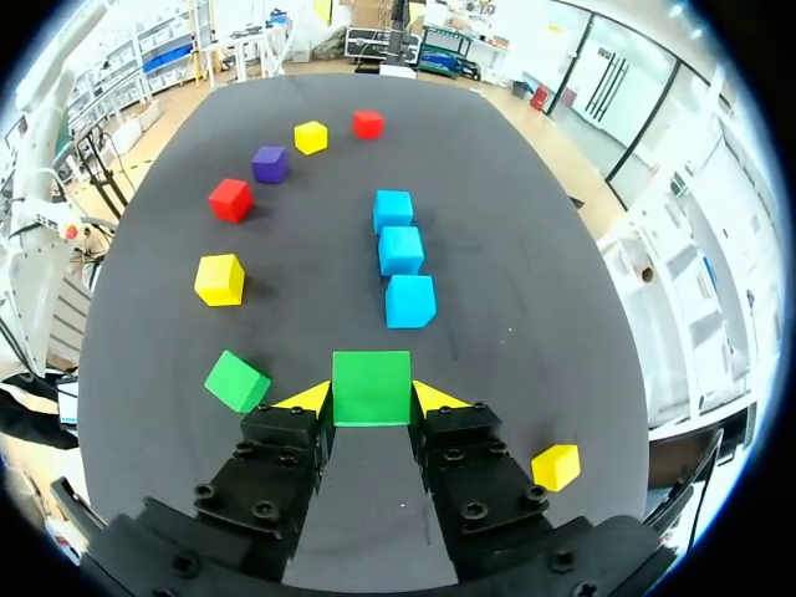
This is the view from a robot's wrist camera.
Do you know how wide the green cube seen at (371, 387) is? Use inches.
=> 1.2 in
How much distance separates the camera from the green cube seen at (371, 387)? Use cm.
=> 9.4 cm
